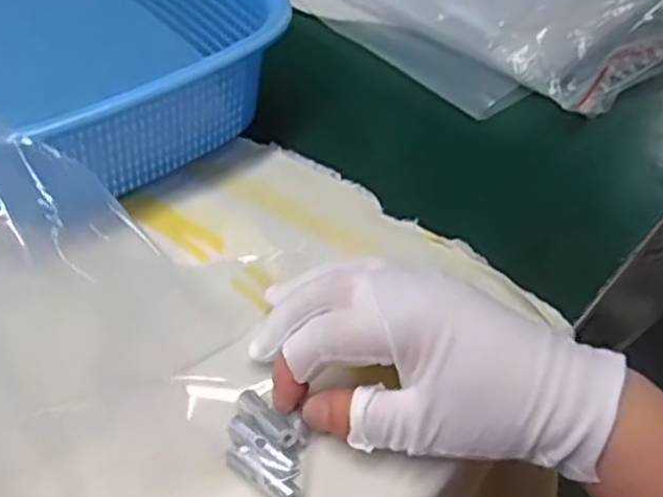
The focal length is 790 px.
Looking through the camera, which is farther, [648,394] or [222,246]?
[222,246]

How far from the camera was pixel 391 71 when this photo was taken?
1.767ft

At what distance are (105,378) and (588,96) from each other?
33.7cm

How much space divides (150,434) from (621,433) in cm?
19.2

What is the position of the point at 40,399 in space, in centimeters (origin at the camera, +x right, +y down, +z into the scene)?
(-12.5, 6.5, 32.8)

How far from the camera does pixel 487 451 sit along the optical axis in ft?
1.023

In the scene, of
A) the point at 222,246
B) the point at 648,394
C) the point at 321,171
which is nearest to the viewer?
the point at 648,394

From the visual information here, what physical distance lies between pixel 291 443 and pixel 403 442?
4.7cm

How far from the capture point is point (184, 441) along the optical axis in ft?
1.076

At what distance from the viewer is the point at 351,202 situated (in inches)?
17.65

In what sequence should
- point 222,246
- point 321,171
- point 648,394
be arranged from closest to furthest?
point 648,394
point 222,246
point 321,171

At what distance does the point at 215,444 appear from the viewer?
32.9 cm

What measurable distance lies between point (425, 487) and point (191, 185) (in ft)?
0.728

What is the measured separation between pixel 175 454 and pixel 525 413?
14.4 cm

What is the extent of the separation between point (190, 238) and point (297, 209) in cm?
6.2

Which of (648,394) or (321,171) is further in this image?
(321,171)

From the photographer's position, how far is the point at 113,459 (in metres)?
0.315

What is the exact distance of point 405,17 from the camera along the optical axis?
55.8cm

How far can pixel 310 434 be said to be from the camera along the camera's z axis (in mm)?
334

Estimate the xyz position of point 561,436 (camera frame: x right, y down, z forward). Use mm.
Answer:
(89, 74, 303)

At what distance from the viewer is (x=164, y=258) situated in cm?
40.1

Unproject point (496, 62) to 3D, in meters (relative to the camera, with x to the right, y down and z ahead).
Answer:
(0.101, -0.112, 0.519)
